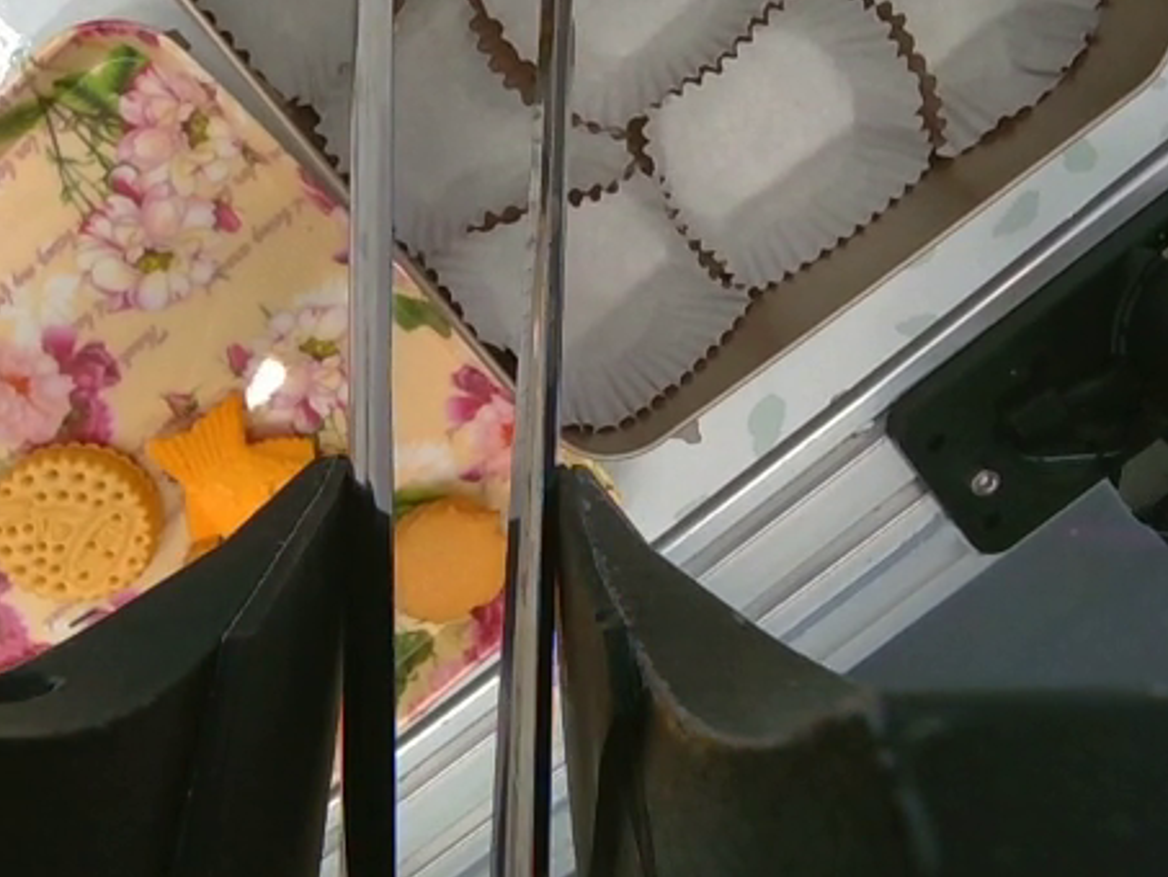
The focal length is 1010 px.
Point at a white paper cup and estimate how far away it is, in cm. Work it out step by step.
Position in the image: (790, 143)
Edge pixels: (686, 229), (898, 53)
Span in pixels = √((898 - 686)² + (229 - 53)²) = 276 px
Real span ≈ 7.1 cm
Distance from the camera = focal length · real span / span in pixels = 1010 · 7.1 / 276 = 26.0 cm
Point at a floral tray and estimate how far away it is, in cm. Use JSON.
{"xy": [109, 259], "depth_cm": 27.1}
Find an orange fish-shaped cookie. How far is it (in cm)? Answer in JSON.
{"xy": [228, 473], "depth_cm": 27.9}
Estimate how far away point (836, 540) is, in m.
0.341
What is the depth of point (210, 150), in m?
0.266
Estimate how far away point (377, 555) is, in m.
0.130
